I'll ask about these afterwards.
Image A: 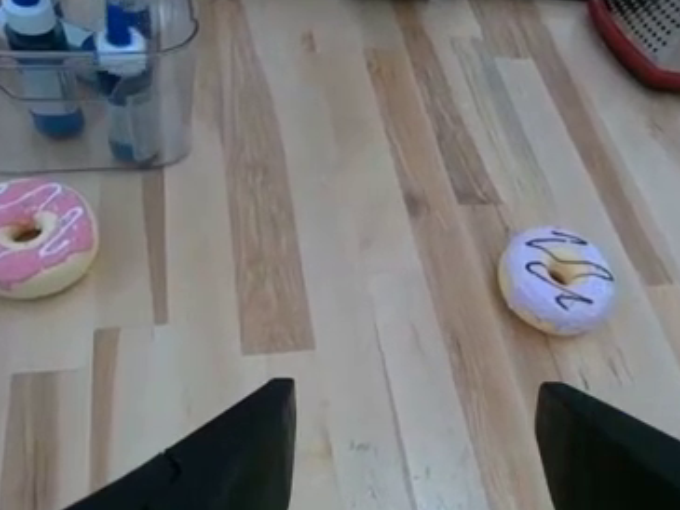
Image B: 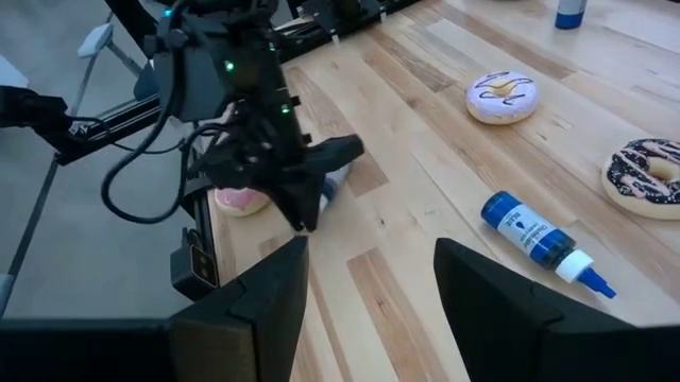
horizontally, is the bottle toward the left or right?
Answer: right
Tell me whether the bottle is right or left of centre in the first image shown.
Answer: left
